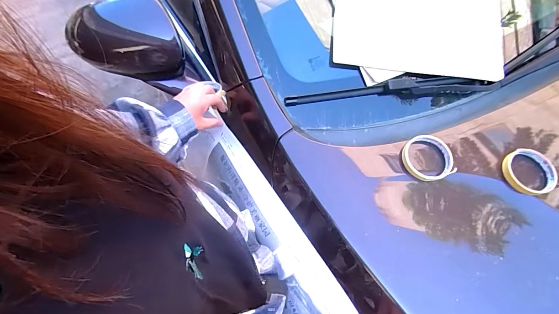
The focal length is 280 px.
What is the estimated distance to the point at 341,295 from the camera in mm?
480

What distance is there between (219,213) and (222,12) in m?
0.446

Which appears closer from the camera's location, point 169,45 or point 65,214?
point 65,214

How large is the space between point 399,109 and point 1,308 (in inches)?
24.74

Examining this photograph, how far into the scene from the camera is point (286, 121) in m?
0.530

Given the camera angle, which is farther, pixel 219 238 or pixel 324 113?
pixel 324 113

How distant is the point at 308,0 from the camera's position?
1.586 meters

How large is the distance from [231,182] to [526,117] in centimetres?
148.1

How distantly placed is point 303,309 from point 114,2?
731 mm

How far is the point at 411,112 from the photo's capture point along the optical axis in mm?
593

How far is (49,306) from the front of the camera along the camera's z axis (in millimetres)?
138

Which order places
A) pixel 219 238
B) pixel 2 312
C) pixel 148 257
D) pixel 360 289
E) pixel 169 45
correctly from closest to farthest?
pixel 2 312
pixel 148 257
pixel 219 238
pixel 360 289
pixel 169 45

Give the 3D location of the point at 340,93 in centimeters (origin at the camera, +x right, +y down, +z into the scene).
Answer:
(12.5, -13.0, 56.5)

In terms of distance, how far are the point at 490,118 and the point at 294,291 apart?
100.8 cm

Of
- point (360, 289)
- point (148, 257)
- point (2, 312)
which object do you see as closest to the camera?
point (2, 312)

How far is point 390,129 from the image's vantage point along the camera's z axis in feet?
1.946

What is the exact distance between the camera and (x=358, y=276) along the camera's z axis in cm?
46.9

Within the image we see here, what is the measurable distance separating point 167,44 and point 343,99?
1.349ft

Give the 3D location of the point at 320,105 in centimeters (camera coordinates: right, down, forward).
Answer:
(8.6, -10.7, 57.6)

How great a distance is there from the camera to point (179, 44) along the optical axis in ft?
2.035

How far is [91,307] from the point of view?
150 mm

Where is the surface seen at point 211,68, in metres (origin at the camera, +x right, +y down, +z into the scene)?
(-0.158, -0.204, 0.641)

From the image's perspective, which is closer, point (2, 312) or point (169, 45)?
point (2, 312)
